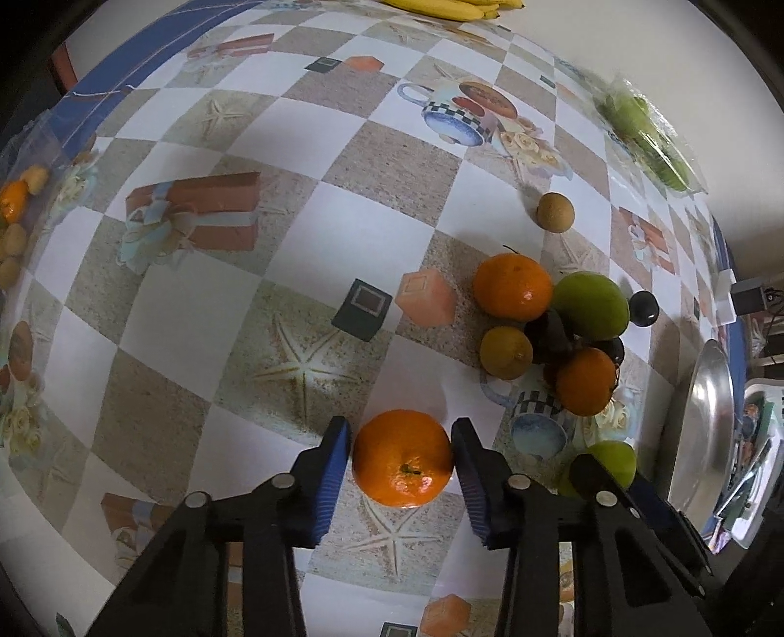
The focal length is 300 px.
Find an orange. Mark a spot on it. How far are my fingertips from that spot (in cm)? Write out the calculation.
Where the fingertips would meet: pixel (396, 423), depth ≈ 13.1 cm
Orange: pixel (401, 458), depth ≈ 10.3 cm
Ahead = object depth - fingertip depth = 10.3 - 13.1 = -2.8 cm
Right of the fingertips ≈ 0.2 cm
Down from the fingertips ≈ 0.6 cm
Distance = √(ahead² + right² + down²) = √((-2.8)² + 0.2² + 0.6²) = 2.9 cm
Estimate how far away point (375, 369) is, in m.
0.136
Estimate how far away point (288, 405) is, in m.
0.126
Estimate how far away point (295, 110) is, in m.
0.143
